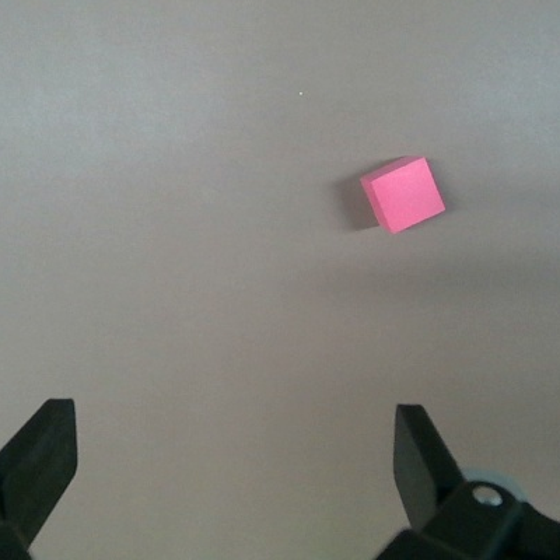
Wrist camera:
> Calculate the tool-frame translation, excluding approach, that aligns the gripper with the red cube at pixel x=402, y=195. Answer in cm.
right by 14.3, then up by 6.3
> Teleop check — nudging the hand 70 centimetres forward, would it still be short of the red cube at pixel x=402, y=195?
no
